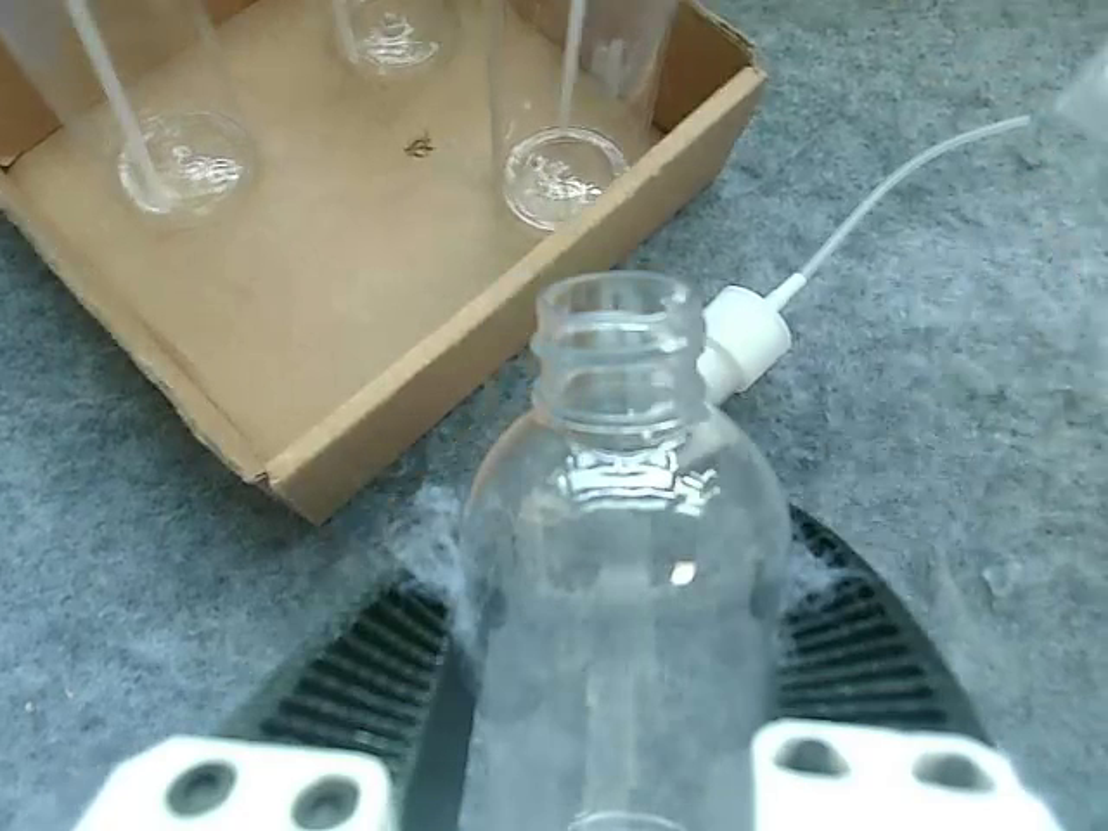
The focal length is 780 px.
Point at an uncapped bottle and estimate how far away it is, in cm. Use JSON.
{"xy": [615, 502], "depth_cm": 9.0}
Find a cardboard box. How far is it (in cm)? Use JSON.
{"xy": [348, 331], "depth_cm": 21.1}
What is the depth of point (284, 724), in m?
0.086
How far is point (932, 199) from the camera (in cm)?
23.5
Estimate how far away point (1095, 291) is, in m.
0.225
